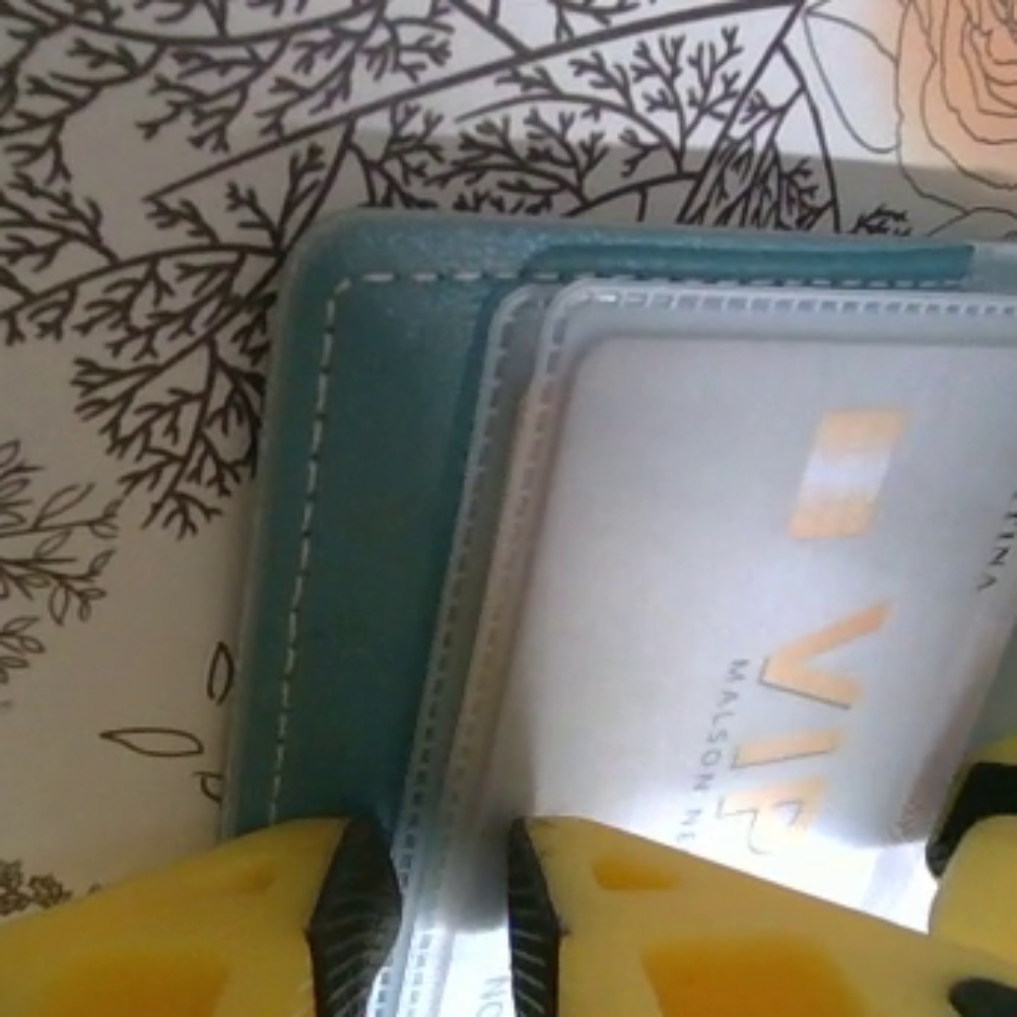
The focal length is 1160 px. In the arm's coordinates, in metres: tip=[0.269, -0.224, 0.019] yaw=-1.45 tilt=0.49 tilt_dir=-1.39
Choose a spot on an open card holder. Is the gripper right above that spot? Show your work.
Open card holder: pixel (347, 504)
Where the gripper would land: (437, 866)
Offset right in the picture ≈ -0.006 m
Offset up in the picture ≈ 0.034 m
Picture right, in the arm's axes = (cos(yaw), sin(yaw)) = (cos(-1.45), sin(-1.45)) = (0.121, -0.993)
Picture up, in the arm's axes = (-sin(yaw), cos(yaw)) = (0.993, 0.121)
Move = offset right × picture right + offset up × picture up = -0.006 × (0.121, -0.993) + 0.034 × (0.993, 0.121) = (0.033, 0.010) m
New position = tip + move = (0.269, -0.224) + (0.033, 0.010) = (0.302, -0.214) m
Distance to move = √(0.033² + 0.010²) = 0.034 m
Lined up (within 0.02 m)? 0.034 ≥ 0.02, so no
